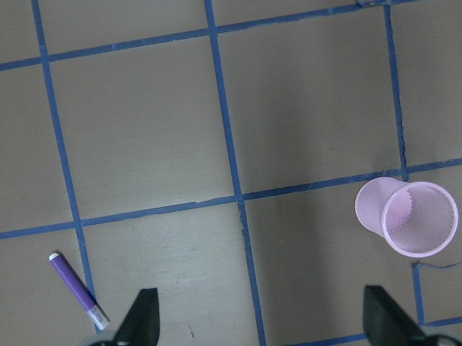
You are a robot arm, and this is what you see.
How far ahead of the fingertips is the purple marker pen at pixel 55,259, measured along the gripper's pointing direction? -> 12.4 inches
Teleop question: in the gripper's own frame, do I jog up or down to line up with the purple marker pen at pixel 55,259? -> Down
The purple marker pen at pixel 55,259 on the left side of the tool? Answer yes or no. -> Yes
